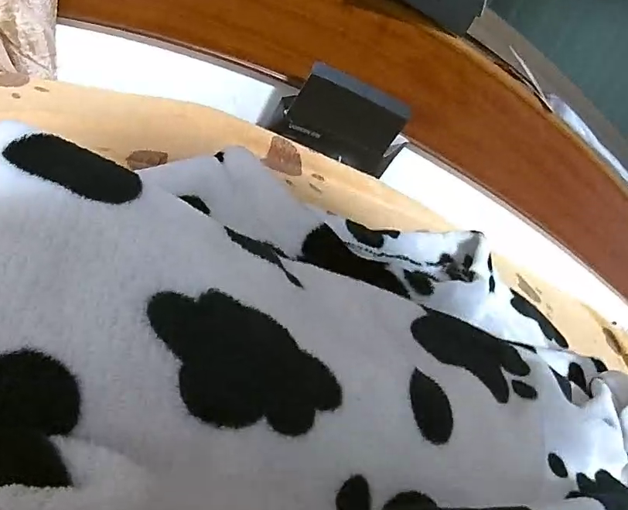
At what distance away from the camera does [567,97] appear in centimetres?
51.4

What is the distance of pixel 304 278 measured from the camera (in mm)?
181

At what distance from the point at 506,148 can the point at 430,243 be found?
0.575 feet

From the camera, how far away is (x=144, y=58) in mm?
370

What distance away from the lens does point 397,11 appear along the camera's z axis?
14.31 inches

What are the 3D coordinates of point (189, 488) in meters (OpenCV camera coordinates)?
(-0.028, 0.053, 0.098)

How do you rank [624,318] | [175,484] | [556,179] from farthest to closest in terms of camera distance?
[624,318] → [556,179] → [175,484]

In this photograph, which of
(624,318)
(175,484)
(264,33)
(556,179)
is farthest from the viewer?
(624,318)

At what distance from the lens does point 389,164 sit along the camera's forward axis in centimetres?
44.6

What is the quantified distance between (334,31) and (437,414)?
0.323 metres

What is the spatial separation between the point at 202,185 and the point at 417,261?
165 millimetres

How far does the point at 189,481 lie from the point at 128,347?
3.7cm

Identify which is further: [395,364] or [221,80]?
[221,80]

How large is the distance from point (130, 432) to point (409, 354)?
120 millimetres

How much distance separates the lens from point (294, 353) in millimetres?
145

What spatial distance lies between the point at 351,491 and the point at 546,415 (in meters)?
0.151

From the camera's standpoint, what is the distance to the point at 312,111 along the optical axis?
387mm

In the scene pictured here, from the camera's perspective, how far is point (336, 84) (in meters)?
0.372

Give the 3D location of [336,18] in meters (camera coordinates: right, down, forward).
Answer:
(0.026, -0.199, 0.366)

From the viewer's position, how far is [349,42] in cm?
38.1

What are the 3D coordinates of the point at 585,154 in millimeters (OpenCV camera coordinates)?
(294, -125, 452)

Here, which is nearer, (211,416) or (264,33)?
(211,416)
